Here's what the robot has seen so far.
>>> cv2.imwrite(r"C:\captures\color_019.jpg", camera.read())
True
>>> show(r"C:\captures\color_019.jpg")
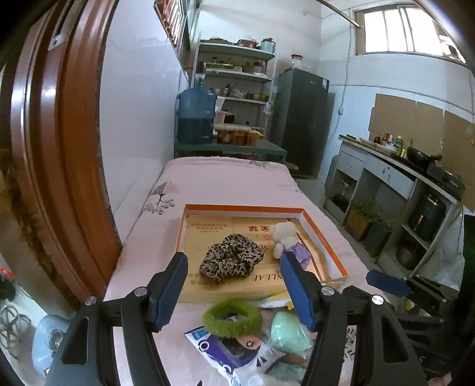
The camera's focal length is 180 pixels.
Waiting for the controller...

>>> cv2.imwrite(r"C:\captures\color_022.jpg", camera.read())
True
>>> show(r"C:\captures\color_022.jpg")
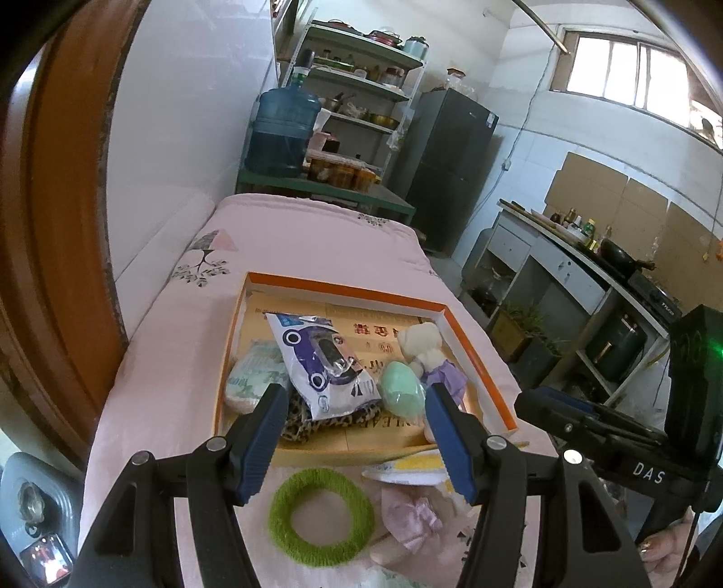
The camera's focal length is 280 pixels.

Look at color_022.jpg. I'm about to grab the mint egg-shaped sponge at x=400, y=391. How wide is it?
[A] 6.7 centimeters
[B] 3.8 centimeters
B

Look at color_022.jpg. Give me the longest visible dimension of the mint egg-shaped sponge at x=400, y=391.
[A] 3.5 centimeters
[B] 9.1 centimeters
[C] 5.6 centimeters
C

